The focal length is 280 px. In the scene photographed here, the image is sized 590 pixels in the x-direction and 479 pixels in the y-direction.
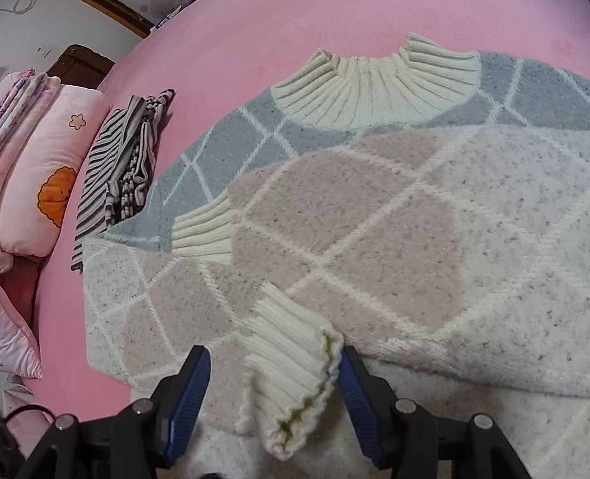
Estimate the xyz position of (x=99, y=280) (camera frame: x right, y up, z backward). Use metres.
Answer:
(-0.211, -0.038, -0.249)

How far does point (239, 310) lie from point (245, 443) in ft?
0.29

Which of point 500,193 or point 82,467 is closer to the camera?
point 82,467

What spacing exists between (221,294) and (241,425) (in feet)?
0.28

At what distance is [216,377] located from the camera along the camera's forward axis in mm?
159

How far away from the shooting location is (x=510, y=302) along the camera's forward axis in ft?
0.32

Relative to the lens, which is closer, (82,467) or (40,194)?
(82,467)

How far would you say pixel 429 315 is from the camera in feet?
0.37

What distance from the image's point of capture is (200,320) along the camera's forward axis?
177 millimetres

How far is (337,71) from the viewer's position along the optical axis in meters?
0.20

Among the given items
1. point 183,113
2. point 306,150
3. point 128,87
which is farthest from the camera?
point 128,87

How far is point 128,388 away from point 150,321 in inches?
4.06

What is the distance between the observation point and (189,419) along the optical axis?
2.96 inches

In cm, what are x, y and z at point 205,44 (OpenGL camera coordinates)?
(-17.1, 41.5, -46.2)

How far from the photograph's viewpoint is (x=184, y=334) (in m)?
0.18

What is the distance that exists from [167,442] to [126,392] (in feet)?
0.79

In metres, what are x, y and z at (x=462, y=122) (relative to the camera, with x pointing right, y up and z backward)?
(0.104, 0.075, -0.141)

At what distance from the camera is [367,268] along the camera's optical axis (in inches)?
5.44

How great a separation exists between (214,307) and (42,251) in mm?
794

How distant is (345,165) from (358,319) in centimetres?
9.0

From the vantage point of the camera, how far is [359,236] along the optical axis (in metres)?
0.15

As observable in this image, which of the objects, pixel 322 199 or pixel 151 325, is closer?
pixel 322 199

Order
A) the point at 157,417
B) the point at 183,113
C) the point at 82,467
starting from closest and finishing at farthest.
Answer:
the point at 82,467 → the point at 157,417 → the point at 183,113
